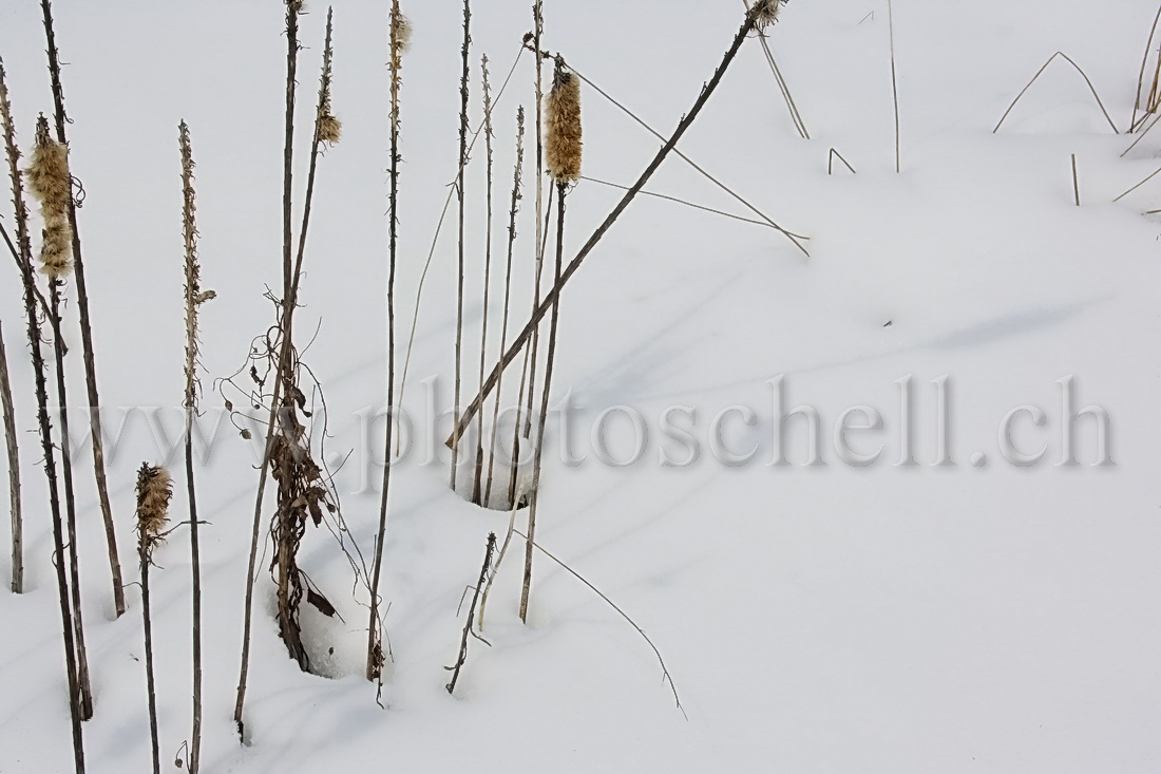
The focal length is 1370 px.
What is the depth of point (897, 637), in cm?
123.2
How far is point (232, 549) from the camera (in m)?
1.280
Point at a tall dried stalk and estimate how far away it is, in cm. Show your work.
Position in the image: (56, 267)
Endpoints: (42, 114), (83, 718)
Size in pixels = √((83 − 42)² + (718 − 114)²) = 605 px
Physical size ≈ 42.0 cm
Depth = focal length × physical size ÷ size in pixels = 1370 × 42.0 ÷ 605 = 95.1 cm
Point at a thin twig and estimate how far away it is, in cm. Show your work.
Position in the image: (620, 611)
Endpoints: (518, 530), (683, 714)
Size in pixels = √((683 − 518)² + (714 − 530)²) = 247 px
Physical size ≈ 21.5 cm
Depth = focal length × physical size ÷ size in pixels = 1370 × 21.5 ÷ 247 = 119.3 cm
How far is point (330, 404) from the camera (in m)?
1.454
